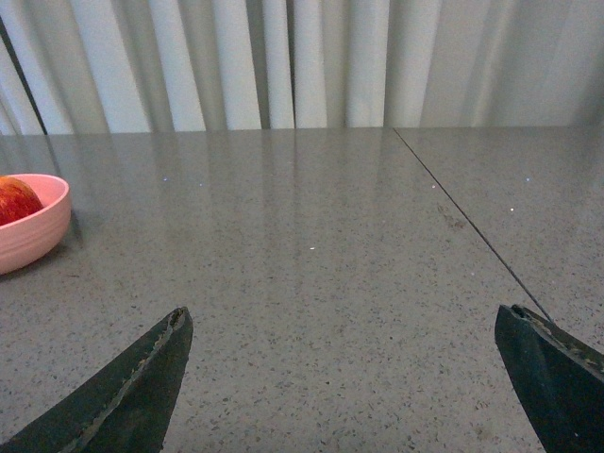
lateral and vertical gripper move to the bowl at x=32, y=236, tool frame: 0.230m to the left, 0.087m down
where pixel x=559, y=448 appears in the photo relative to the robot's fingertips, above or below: below
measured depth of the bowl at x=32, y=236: 0.305m
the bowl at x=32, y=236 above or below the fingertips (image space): above
